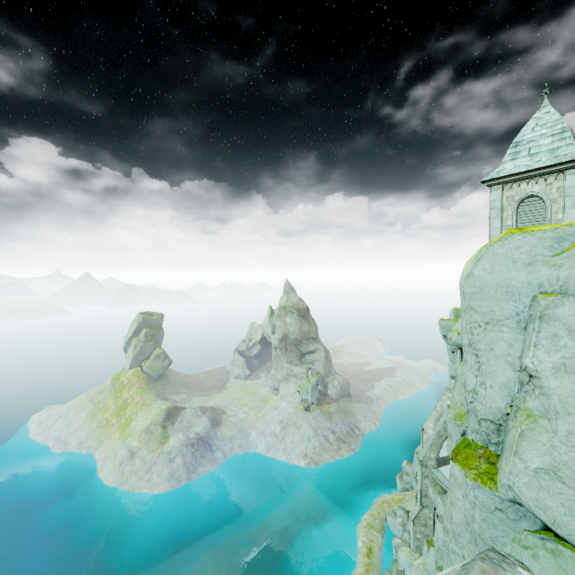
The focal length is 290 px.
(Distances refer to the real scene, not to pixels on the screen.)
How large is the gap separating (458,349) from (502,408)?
92.8 ft

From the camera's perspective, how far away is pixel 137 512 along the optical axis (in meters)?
45.8

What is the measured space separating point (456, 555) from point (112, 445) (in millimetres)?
68959

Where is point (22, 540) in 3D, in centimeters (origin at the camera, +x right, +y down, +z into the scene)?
(-4159, 3975, 4519)

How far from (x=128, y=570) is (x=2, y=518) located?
29402 millimetres

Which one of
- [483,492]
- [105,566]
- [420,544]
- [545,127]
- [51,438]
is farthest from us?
[51,438]

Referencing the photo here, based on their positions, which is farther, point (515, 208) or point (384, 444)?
point (384, 444)

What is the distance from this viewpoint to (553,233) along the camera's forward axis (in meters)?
4.54

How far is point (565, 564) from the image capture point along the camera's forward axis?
3.96 m

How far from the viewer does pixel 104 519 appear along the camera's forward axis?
1807 inches

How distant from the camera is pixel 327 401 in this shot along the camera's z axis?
66.0m

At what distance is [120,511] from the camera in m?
46.4

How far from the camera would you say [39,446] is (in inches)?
2445

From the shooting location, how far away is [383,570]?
113 ft

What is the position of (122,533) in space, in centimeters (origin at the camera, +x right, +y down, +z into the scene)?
(-2502, 3729, 4362)

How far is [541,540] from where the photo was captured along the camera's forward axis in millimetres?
4250

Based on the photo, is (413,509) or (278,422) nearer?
(413,509)

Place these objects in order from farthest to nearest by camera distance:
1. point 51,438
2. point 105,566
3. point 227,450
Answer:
point 51,438 > point 227,450 > point 105,566

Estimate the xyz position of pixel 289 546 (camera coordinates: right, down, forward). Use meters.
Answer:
(0.33, 37.67, 41.78)

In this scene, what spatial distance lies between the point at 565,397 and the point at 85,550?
6328 centimetres

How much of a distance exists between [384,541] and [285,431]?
25021 mm

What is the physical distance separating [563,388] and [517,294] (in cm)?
158

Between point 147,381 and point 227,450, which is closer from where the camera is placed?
point 227,450
